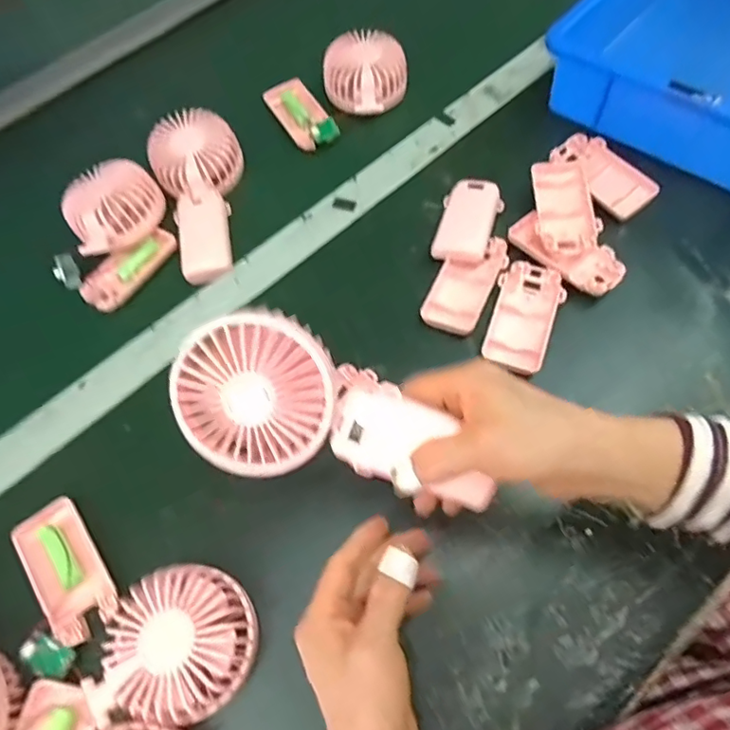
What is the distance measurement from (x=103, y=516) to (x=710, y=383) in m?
0.462

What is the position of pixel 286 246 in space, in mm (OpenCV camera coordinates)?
(-72, -109, 497)

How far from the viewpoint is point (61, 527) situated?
388 mm

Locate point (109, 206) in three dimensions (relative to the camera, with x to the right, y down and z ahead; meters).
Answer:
(-0.231, -0.143, 0.487)

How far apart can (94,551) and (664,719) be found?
0.360 metres

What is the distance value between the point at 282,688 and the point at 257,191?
53.6 cm

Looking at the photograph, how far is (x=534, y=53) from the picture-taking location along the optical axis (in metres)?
0.543

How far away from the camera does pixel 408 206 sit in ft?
1.684

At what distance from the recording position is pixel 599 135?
51.7 cm

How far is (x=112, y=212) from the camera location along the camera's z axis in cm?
48.8

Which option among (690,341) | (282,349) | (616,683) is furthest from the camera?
(690,341)

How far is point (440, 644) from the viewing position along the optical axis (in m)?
0.346

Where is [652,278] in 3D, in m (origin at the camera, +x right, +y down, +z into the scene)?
(0.240, -0.072, 0.451)

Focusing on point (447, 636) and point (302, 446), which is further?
point (447, 636)

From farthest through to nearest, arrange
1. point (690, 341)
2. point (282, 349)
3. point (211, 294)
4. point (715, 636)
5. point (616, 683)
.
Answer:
point (211, 294), point (690, 341), point (715, 636), point (616, 683), point (282, 349)

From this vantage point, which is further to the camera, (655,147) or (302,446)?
(655,147)

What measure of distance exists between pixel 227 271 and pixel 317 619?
32.1 centimetres

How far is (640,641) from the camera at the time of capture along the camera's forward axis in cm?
34.0

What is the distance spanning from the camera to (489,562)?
36.5 centimetres

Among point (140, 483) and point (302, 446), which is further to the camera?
point (140, 483)

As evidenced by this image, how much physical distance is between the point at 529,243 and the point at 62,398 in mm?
412

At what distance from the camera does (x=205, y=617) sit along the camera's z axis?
33.2 cm

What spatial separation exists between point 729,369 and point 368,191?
339mm
